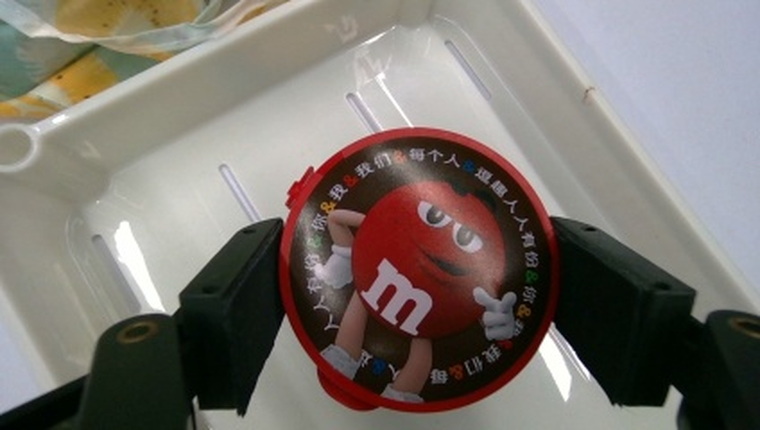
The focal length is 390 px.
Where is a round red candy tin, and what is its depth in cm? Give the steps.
Location: (418, 258)
Edge pixels: (280, 269), (556, 269)
Size in the image = 556 - 280 = 276 px
Real size ≈ 6.0 cm
Distance from the camera = focal length * real size / size in the image = 390 * 6.0 / 276 = 8.5 cm
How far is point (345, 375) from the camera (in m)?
0.079
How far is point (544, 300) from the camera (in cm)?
8.3
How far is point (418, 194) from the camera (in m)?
0.085
